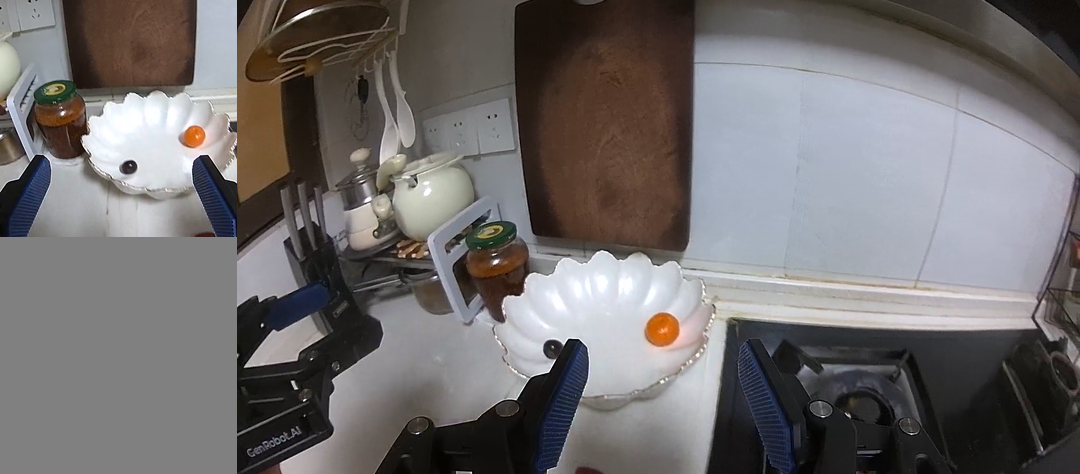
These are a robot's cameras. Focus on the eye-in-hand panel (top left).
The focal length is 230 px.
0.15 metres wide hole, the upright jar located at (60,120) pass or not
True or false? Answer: True.
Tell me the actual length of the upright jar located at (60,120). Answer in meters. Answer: 0.158 metres.
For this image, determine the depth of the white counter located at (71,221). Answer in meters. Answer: 0.328 metres.
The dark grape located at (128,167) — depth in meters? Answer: 0.391 metres.
